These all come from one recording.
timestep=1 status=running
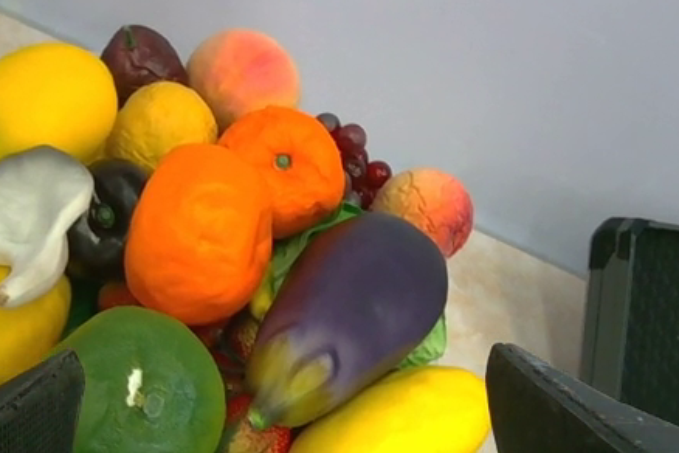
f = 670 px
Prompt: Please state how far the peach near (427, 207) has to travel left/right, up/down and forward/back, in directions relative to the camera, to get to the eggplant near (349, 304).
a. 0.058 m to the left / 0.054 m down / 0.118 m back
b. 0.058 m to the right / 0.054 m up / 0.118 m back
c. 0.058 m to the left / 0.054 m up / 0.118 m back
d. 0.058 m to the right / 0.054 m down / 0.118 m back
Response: a.

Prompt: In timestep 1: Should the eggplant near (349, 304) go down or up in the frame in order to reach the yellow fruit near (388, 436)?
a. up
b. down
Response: b.

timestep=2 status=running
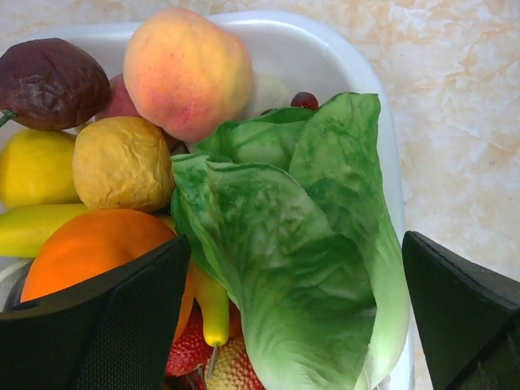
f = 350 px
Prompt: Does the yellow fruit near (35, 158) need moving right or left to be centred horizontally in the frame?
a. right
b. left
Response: a.

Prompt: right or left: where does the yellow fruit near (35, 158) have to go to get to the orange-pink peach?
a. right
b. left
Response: a.

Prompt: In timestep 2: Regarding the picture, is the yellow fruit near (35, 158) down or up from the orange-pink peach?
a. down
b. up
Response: a.

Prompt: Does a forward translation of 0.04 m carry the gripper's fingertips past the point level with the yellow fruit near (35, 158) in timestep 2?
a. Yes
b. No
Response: b.

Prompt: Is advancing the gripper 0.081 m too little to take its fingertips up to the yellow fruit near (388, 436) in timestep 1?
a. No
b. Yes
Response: a.

